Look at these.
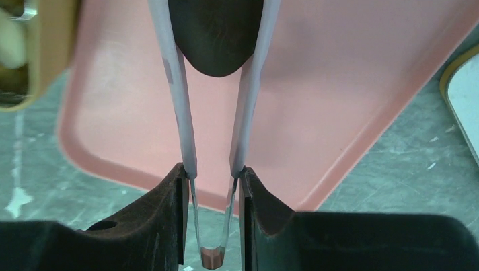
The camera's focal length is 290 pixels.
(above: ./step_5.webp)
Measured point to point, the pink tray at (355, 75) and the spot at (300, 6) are 2.6 inches apart.
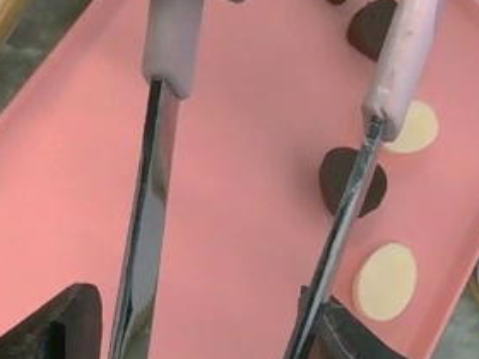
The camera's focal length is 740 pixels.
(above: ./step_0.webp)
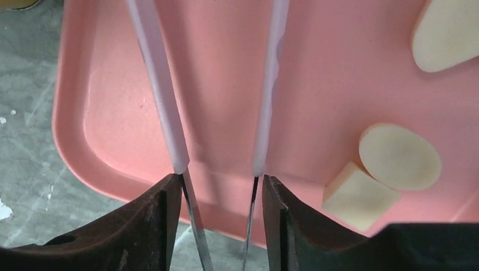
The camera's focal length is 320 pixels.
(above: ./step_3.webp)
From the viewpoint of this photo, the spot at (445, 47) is 4.8 inches away.
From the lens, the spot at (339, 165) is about 6.4 inches away.
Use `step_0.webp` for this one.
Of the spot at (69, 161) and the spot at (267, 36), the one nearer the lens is the spot at (69, 161).
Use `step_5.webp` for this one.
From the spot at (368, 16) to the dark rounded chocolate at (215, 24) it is 5.6 inches.
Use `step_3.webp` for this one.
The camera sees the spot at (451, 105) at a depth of 5.8 inches.
